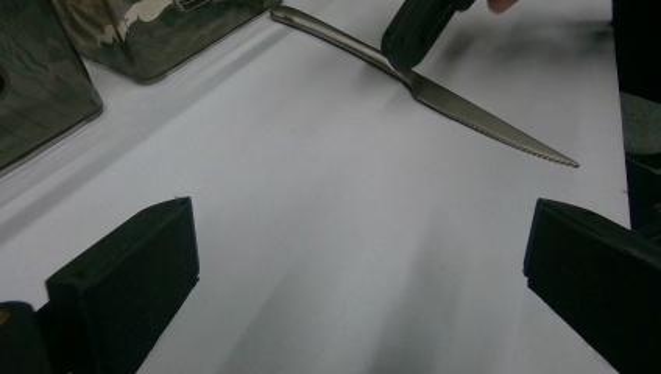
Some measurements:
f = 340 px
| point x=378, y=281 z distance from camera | 13.6 centimetres |
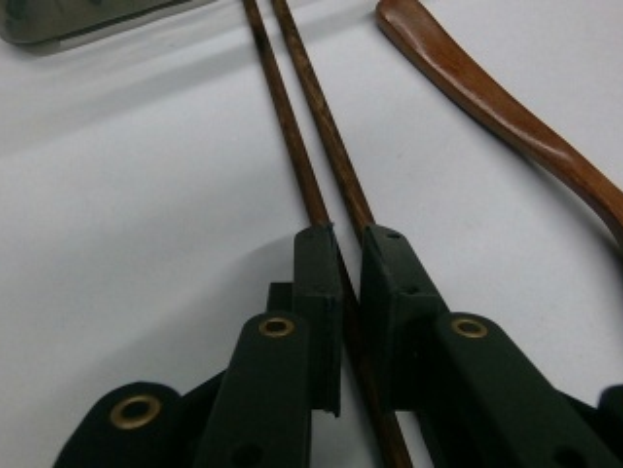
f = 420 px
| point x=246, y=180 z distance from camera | 12.3 centimetres |
